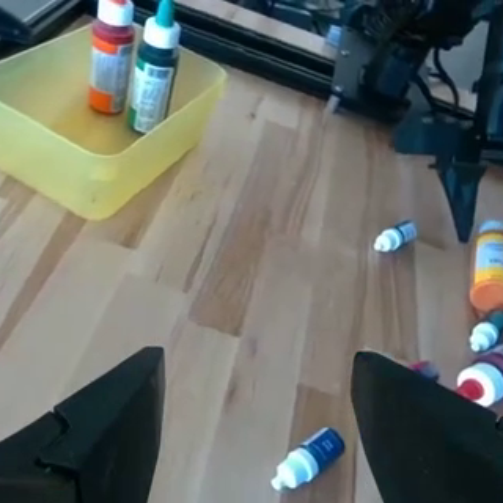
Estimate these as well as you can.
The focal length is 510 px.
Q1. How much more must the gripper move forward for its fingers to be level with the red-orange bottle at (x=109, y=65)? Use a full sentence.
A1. Counting only the direction the gripper points, the red-orange bottle at (x=109, y=65) is ahead of the jaw tips by 38.3 centimeters.

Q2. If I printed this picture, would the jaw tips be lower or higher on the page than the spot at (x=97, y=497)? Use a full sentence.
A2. The jaw tips are higher in the picture.

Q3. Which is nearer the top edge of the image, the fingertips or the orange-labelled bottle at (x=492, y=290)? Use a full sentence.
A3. The orange-labelled bottle at (x=492, y=290) is nearer the top of the image than the fingertips.

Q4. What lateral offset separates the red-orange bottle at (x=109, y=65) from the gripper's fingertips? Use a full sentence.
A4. The lateral offset of the red-orange bottle at (x=109, y=65) from the gripper fingertips is 10.9 centimeters left.

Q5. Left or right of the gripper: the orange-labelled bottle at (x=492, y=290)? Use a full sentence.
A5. Relative to the end effector, the orange-labelled bottle at (x=492, y=290) falls on the right.

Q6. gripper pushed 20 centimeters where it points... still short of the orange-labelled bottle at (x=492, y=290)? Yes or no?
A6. Yes.

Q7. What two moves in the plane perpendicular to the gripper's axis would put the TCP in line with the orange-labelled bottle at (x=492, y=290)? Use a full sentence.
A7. In gripper coordinates, pointing the fingers straight at the orange-labelled bottle at (x=492, y=290) calls for a shift of 21.0 centimeters right and 8.8 centimeters down.

